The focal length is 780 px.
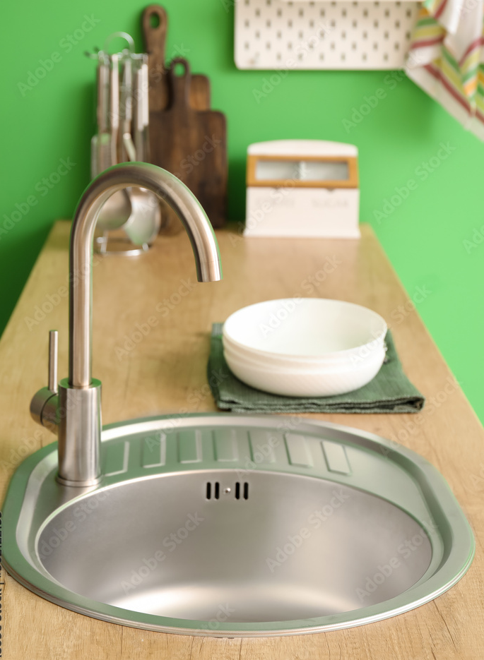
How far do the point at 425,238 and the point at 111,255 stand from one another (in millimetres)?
875

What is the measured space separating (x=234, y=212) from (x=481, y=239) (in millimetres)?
685

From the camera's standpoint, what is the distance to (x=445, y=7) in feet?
6.01

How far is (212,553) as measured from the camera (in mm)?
982

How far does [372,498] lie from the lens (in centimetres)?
94

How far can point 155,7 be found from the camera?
6.32ft

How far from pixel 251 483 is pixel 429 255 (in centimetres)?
133

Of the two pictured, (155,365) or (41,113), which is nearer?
(155,365)

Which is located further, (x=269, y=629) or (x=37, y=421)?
(x=37, y=421)

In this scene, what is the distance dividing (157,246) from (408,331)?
2.38 ft

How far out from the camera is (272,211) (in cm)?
192

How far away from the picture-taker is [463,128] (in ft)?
6.68

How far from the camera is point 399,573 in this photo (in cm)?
89

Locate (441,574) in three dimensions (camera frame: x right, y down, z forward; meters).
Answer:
(0.19, 0.24, 0.75)

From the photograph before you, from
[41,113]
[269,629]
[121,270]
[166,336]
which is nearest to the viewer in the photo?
[269,629]

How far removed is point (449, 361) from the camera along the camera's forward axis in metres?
2.20

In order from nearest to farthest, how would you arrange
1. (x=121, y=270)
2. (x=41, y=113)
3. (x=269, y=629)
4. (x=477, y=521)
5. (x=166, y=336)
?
(x=269, y=629) → (x=477, y=521) → (x=166, y=336) → (x=121, y=270) → (x=41, y=113)

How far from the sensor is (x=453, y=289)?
2175 mm

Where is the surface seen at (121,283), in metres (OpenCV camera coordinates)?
(-0.25, -0.10, 1.61)

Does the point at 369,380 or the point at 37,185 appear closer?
the point at 369,380

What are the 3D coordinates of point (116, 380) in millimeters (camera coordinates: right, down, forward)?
(-193, 77, 1192)

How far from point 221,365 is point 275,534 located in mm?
313

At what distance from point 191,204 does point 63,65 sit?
1428mm
